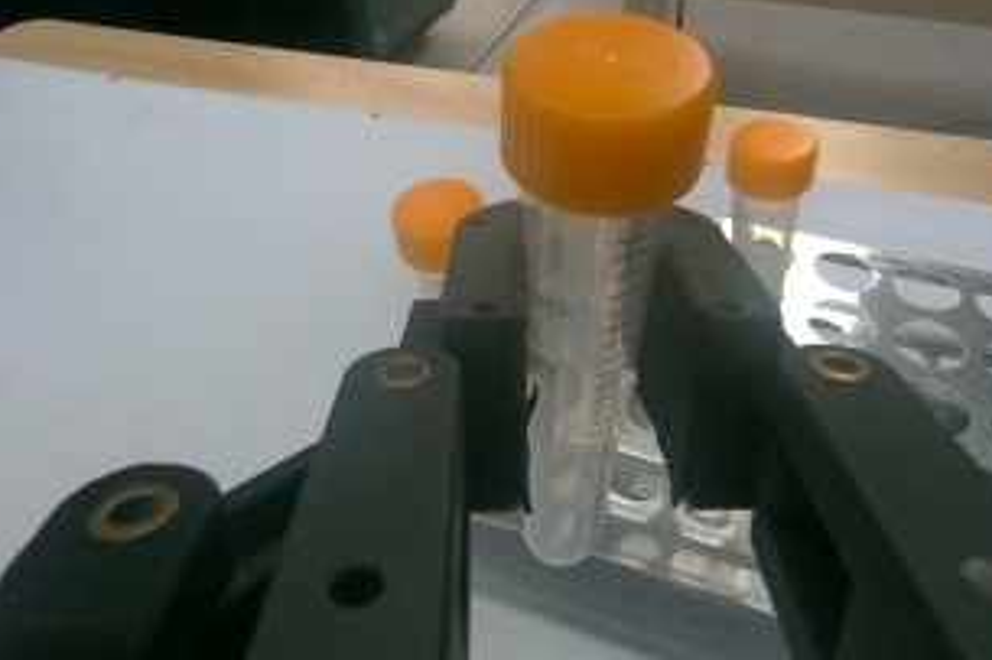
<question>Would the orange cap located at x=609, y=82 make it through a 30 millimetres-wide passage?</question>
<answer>yep</answer>
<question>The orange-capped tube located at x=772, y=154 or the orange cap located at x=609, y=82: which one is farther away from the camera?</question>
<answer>the orange-capped tube</answer>
